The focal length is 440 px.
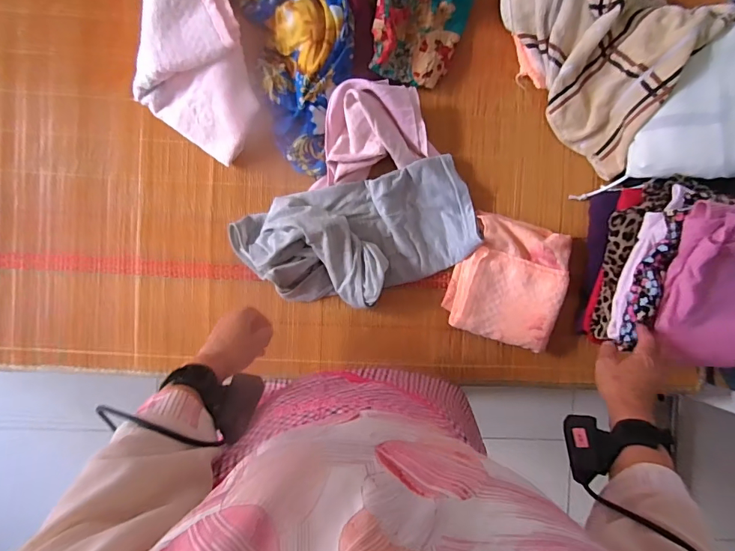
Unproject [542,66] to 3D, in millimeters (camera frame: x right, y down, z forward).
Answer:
(276, -331, 695)

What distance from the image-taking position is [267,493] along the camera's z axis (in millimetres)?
227

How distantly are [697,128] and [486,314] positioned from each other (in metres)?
0.390

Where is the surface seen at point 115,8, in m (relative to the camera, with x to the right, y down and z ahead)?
(-0.407, -0.431, 0.694)

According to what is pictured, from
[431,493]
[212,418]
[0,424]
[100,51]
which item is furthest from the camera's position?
[0,424]

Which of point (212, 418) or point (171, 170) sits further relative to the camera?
point (171, 170)

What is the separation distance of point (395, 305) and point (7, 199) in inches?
25.30

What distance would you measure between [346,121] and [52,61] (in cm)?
48.5

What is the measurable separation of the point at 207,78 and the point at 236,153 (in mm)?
115

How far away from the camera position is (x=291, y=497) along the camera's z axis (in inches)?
8.83

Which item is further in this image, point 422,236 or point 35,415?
point 35,415

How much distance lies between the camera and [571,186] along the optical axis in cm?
73.5

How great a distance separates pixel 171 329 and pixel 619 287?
0.692m

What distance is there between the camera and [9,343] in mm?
683

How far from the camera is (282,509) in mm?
218

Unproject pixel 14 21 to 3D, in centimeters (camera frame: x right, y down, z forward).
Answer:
(-56.0, -40.3, 67.8)

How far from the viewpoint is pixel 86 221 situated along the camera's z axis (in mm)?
688

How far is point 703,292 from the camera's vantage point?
0.598m

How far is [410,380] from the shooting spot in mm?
625

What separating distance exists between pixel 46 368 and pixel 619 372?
2.741 ft

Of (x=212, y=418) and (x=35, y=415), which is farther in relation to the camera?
(x=35, y=415)

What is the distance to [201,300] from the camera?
2.285 feet

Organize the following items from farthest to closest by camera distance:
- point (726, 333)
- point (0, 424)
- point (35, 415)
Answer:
point (35, 415), point (0, 424), point (726, 333)
